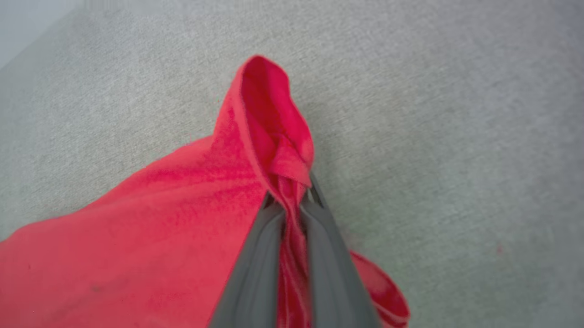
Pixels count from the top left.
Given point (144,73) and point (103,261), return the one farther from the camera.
Point (144,73).
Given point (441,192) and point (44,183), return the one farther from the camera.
Point (44,183).
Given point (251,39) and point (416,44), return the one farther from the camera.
Point (251,39).
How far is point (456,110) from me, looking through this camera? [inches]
4.9 inches.
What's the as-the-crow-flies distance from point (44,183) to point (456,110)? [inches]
12.7 inches.
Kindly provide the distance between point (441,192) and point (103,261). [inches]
8.8 inches.
